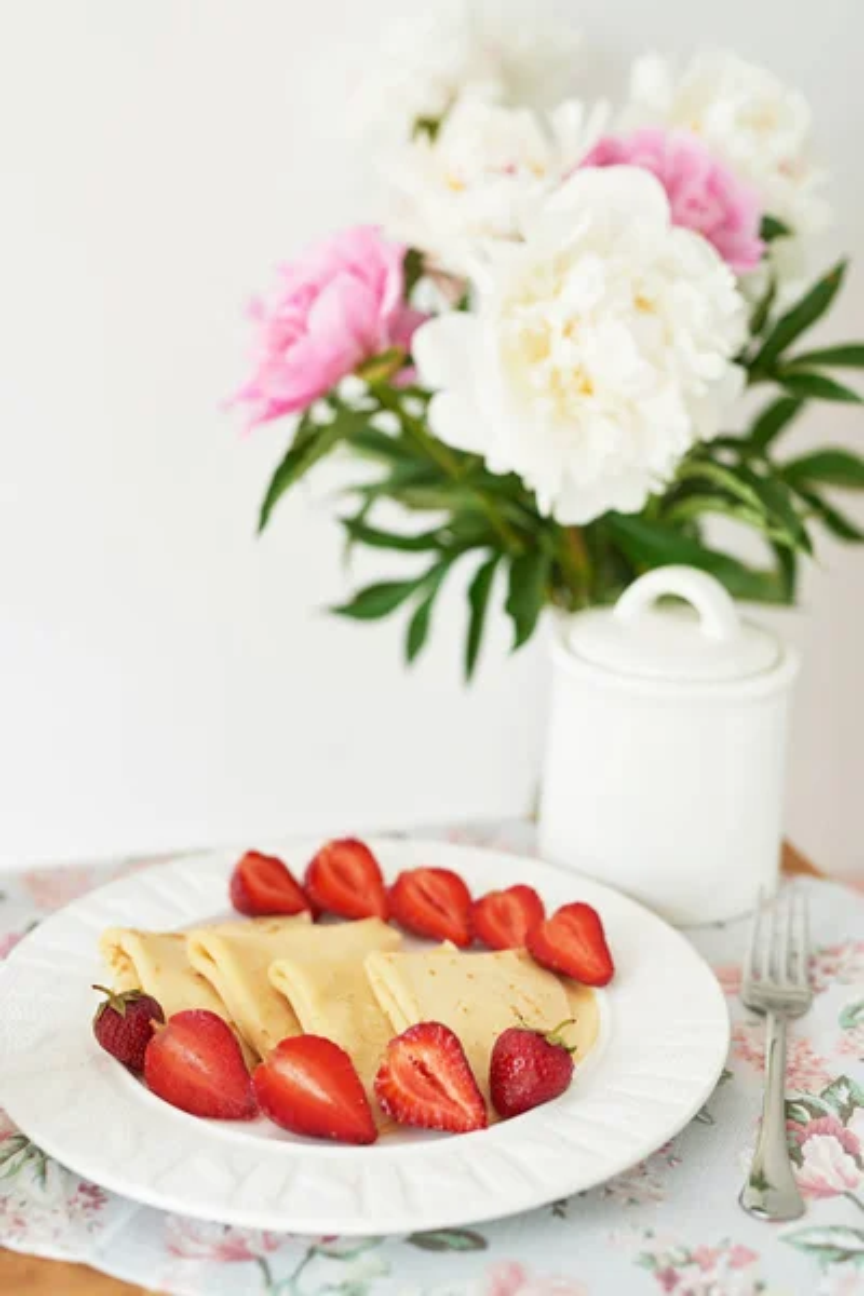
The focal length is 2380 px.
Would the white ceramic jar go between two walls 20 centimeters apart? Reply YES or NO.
YES.
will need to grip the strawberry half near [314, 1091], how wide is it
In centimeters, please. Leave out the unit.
3.4
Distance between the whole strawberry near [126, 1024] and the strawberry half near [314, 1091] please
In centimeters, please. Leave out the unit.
8.0
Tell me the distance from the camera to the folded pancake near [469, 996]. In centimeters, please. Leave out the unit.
90.9
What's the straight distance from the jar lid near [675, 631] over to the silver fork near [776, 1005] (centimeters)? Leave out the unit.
17.8
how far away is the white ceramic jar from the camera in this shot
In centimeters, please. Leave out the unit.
103.0
